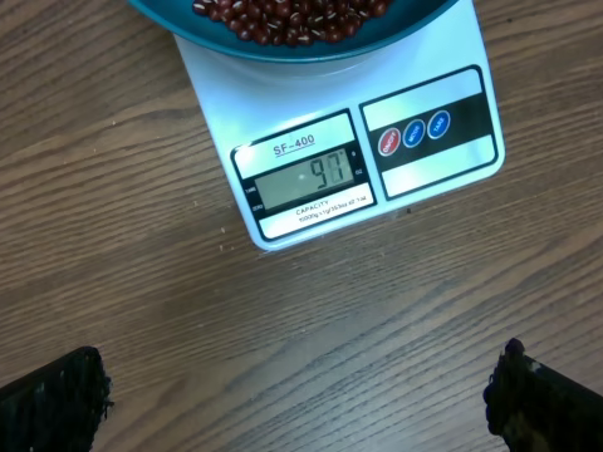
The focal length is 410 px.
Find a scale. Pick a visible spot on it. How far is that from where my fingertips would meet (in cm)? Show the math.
Where the fingertips would meet: at (302, 371), depth ≈ 9.5 cm
Scale: at (353, 136), depth ≈ 22.1 cm
Ahead = object depth − fingertip depth = 22.1 − 9.5 = 12.6 cm
Right of the fingertips ≈ 2.6 cm
Down from the fingertips ≈ -8.3 cm
Distance = √(ahead² + right² + down²) = √(12.6² + 2.6² + (-8.3)²) = 15.3 cm
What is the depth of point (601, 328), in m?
0.266
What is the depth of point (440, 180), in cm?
23.1
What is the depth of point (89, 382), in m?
0.089
